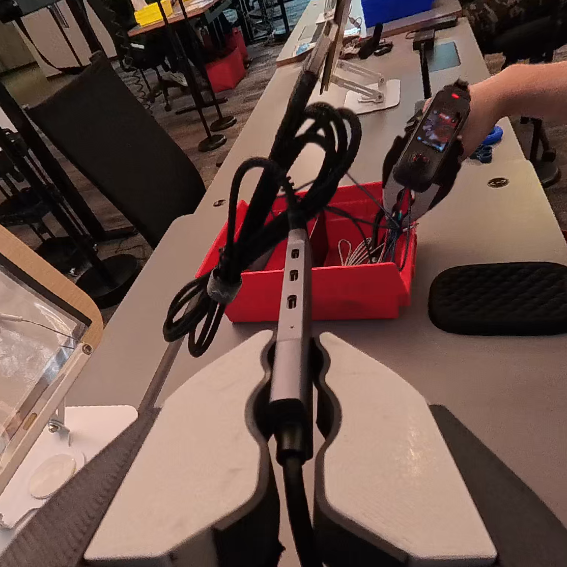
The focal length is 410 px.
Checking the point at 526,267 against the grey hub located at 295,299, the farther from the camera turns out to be the point at 526,267.
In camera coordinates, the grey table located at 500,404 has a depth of 16.6 inches.
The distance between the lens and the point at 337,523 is 2.4 inches.
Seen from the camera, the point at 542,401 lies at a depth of 16.2 inches.
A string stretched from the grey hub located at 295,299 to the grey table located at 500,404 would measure 15.6 inches.
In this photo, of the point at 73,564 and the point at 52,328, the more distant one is the point at 52,328.
